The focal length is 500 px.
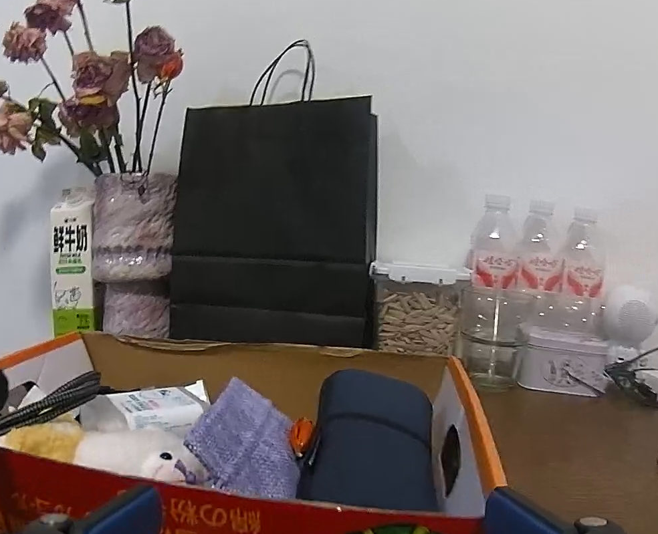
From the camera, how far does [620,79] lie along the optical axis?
1.982ft

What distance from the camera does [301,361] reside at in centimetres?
38.3

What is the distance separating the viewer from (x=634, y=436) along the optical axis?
1.275 feet

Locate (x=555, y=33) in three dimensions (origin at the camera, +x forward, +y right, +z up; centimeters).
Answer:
(61.9, 32.2, 36.0)

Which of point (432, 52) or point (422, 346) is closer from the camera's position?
point (422, 346)

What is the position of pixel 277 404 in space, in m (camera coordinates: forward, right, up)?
(0.388, -0.042, -0.110)

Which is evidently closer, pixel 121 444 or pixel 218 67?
pixel 121 444

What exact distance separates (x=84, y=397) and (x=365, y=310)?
14.56 inches

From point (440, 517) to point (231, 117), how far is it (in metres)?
0.56

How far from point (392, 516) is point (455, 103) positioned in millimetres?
616

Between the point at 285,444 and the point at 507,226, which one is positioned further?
the point at 507,226

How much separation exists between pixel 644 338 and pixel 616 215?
0.18m

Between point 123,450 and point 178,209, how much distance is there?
1.435 feet

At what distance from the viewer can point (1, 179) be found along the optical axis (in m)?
0.81

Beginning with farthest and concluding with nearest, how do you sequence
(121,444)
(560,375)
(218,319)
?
(218,319) → (560,375) → (121,444)

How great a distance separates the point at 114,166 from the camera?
64.1 centimetres

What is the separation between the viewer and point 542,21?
621 millimetres

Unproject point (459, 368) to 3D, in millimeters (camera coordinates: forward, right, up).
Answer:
(329, 90, -68)

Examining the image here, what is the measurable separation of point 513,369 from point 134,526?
0.51 metres

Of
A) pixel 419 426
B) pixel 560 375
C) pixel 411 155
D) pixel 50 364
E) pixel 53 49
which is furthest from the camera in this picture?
pixel 53 49

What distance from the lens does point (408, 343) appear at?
0.58m

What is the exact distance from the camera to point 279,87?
69.9cm

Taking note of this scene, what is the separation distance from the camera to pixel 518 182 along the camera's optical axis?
0.65 meters
